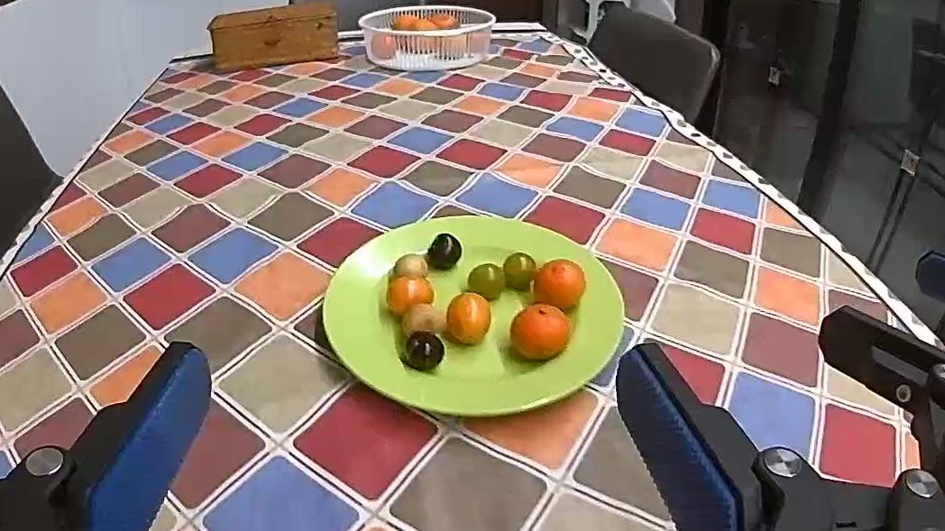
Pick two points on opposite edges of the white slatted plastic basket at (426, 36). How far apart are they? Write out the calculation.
Real span ≈ 23.6 cm
Edges: (362, 37), (490, 37)
Apparent span = 490 − 362 = 128 px
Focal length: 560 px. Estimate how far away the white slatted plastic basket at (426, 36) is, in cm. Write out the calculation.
Distance from the camera = focal length × real span ÷ apparent span = 560 × 23.6 ÷ 128 = 103.2 cm
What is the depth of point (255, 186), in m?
0.607
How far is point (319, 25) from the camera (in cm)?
103.8
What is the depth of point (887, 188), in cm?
107.0
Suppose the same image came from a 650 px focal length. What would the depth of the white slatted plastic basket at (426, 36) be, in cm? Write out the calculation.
Distance from the camera = focal length × real span ÷ apparent span = 650 × 23.6 ÷ 128 = 119.8 cm
